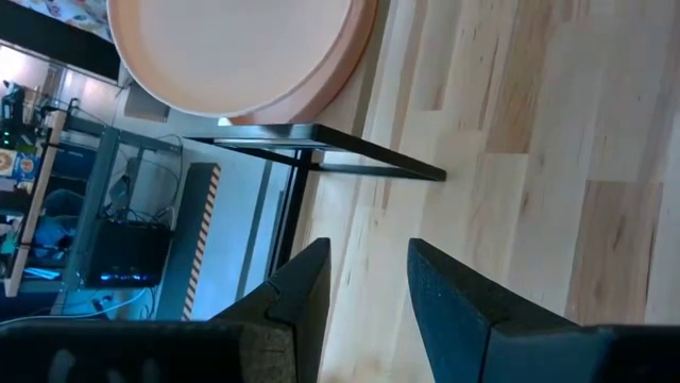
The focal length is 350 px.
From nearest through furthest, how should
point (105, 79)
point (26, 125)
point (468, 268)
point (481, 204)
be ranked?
point (468, 268) < point (481, 204) < point (26, 125) < point (105, 79)

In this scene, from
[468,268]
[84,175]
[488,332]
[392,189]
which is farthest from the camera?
[84,175]

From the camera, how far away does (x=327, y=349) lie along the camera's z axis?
399 millimetres

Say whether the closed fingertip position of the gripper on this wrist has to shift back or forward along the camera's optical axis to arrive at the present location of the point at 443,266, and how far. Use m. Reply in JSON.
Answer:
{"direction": "back", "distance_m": 0.026}

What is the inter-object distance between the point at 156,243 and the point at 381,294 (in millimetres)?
2843

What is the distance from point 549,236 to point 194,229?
2.589 meters

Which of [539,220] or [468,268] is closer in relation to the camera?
[468,268]

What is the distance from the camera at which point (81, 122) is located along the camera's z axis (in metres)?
2.576

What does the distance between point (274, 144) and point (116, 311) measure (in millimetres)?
3810

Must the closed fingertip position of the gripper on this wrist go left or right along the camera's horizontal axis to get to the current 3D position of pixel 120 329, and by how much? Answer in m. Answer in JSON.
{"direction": "left", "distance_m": 0.033}

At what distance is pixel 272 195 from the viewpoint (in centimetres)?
197.2

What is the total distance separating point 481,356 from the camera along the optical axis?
0.063 m

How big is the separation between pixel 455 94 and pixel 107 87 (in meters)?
5.103

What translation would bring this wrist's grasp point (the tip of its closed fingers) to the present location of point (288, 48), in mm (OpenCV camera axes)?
(-49, -123, 136)

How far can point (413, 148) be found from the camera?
0.375 m

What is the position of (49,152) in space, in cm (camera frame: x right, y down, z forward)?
(-205.8, -29.4, 239.1)

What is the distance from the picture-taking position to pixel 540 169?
28.8 centimetres

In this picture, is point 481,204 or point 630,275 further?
point 481,204

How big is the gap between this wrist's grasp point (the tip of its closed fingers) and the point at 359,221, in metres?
0.295

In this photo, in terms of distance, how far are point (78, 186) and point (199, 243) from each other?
1.346m

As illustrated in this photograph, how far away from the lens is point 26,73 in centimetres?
377.4

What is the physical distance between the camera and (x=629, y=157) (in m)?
0.250

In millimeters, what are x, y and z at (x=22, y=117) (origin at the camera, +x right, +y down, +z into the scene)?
(-2313, -557, 2467)

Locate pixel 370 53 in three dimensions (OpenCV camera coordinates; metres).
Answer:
(0.020, -0.099, 0.241)

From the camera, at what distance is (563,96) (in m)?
0.287

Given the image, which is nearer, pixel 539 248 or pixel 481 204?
pixel 539 248

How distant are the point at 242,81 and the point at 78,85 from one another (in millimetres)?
5045
